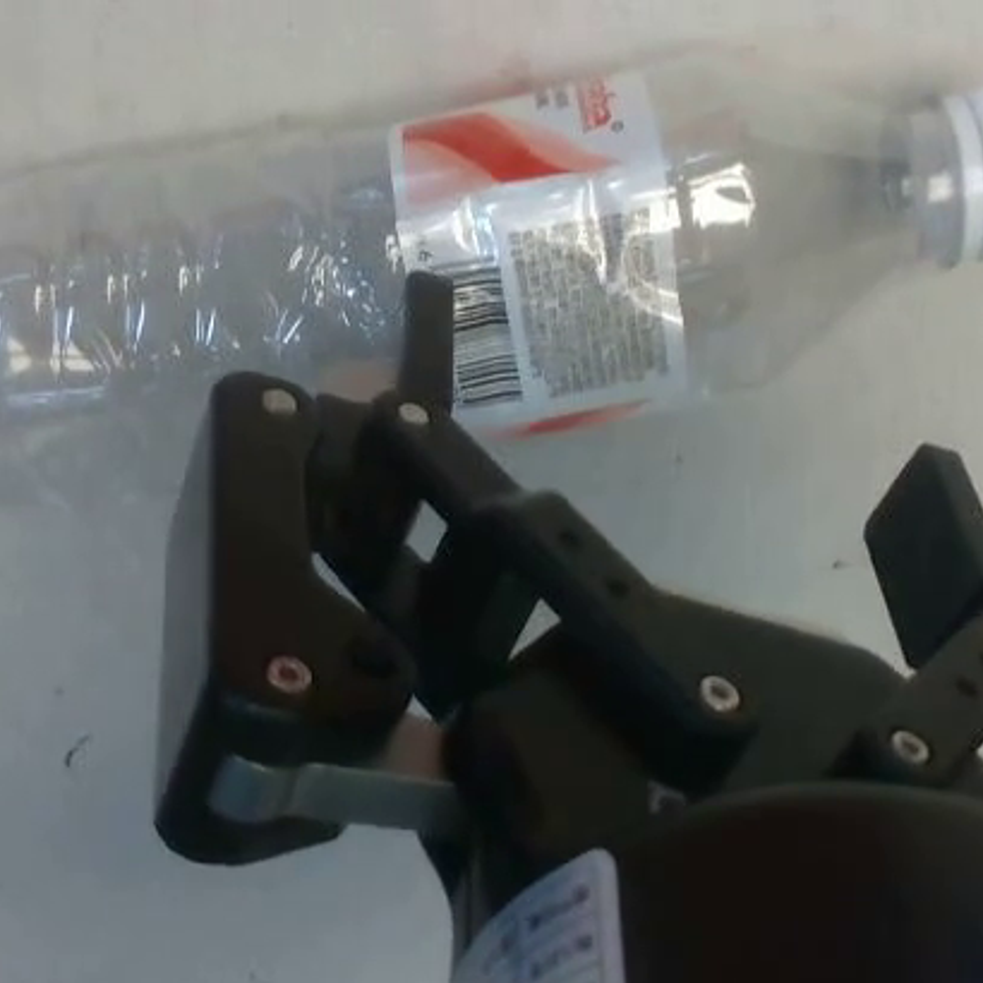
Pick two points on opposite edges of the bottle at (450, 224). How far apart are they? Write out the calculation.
Physical span ≈ 5.7 cm
Edges: (432, 115), (485, 425)
Span in pixels = √((485 − 432)² + (425 − 115)²) = 314 px
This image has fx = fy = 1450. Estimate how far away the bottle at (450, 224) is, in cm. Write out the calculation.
Distance from the camera = focal length × physical span / span in pixels = 1450 × 5.7 / 314 = 26.3 cm
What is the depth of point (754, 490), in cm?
37.6
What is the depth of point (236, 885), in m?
0.48
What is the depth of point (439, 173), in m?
0.26
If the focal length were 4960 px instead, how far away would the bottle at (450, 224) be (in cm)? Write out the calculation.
Distance from the camera = focal length × physical span / span in pixels = 4960 × 5.7 / 314 = 90.0 cm
